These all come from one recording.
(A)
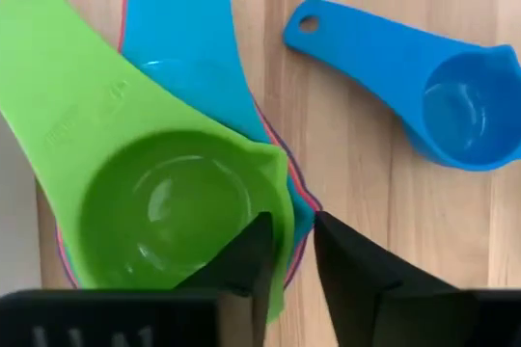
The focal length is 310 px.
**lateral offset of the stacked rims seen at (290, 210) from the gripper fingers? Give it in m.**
left: 0.002 metres

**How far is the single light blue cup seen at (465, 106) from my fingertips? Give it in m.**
0.133 metres

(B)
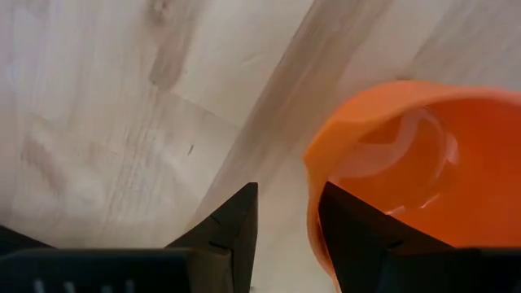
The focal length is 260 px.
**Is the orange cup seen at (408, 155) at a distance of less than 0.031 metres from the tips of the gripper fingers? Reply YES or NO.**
NO

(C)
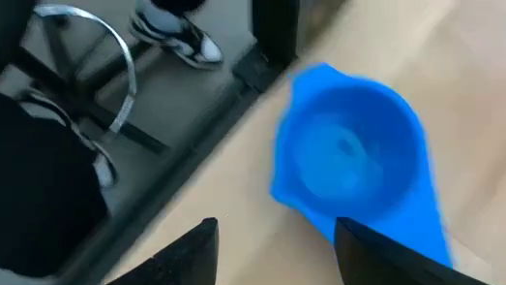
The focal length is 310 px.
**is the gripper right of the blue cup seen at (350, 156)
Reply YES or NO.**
NO

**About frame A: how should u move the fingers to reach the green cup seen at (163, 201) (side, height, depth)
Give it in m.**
left: 0.049 metres, up: 0.006 metres, forward: 0.011 metres

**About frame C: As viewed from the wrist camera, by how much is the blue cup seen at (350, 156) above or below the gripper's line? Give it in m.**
up: 0.013 metres

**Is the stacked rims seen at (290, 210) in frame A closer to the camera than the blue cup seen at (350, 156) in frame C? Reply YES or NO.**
YES

